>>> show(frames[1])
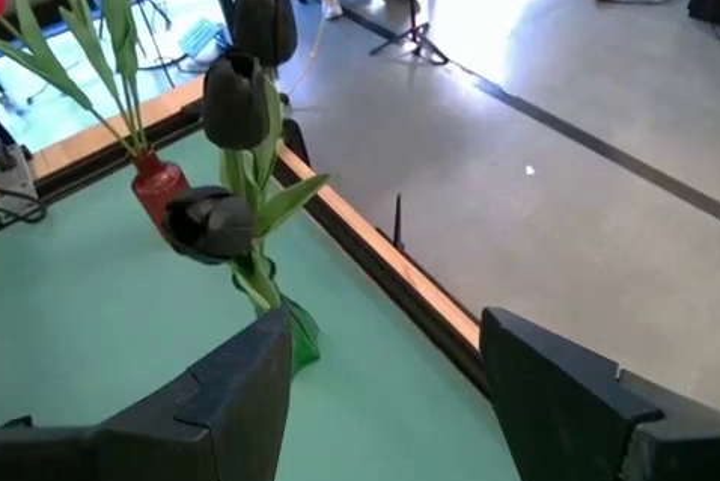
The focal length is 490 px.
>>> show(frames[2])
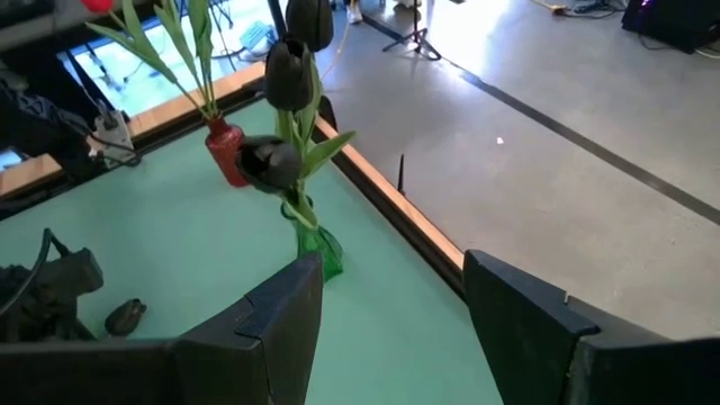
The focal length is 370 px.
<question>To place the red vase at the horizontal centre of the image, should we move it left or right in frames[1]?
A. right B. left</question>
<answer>A</answer>
